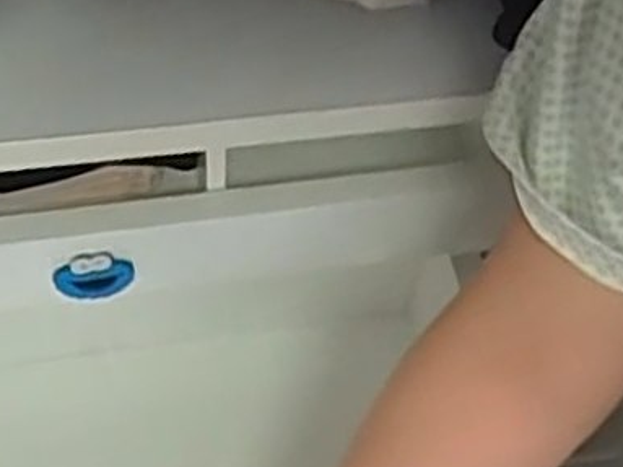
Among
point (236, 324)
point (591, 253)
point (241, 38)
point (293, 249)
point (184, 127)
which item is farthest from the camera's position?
point (236, 324)

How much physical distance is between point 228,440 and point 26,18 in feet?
1.315

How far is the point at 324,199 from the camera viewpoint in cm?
52.7

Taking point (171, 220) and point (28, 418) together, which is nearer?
point (171, 220)

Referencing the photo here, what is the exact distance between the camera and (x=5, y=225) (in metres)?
0.505

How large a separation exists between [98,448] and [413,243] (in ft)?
1.038

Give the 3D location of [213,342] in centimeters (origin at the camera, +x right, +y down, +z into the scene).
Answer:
(-6.5, 7.2, 72.8)

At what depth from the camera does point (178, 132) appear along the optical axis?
44.1 cm

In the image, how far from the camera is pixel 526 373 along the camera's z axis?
0.420 m

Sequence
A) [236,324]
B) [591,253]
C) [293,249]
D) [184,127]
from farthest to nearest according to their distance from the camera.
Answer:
1. [236,324]
2. [293,249]
3. [184,127]
4. [591,253]

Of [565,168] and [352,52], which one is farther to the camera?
[352,52]

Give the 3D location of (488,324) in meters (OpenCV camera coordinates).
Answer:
(0.067, 0.034, 0.419)

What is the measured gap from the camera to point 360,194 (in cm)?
53.2

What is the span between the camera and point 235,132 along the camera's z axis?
0.449 meters

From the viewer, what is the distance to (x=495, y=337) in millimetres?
419

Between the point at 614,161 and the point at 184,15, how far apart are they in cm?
22.4

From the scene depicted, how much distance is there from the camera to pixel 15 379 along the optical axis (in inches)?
28.75

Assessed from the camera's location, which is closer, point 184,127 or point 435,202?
point 184,127

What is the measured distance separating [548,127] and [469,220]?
0.721 feet

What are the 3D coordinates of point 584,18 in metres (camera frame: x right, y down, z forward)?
(0.083, -0.065, 0.337)

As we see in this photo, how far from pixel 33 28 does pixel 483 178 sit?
0.235m

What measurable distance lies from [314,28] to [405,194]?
0.099 meters

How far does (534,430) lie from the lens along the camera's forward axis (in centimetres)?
43.2
